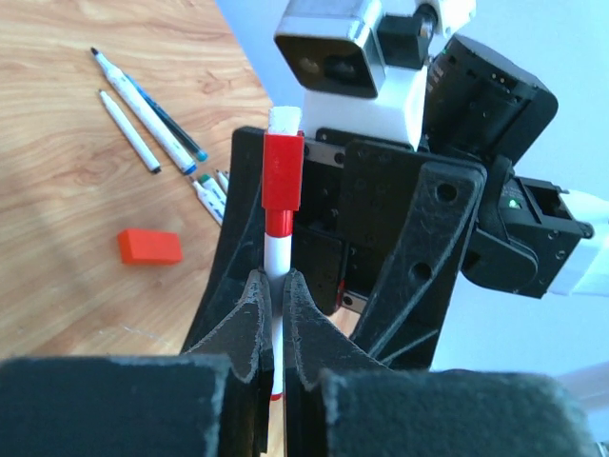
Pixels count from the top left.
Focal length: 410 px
how far away is the surface at [138, 166] from the camera in this shot
[millimetres] Format: JSON -> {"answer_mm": 356}
Which is nearer to the camera, would you say: the surface at [164, 316] or the surface at [94, 297]? Format: JSON -> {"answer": "surface at [94, 297]"}
Estimate the camera's range to the surface at [537, 64]. [millimetres] Format: JSON -> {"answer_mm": 587}
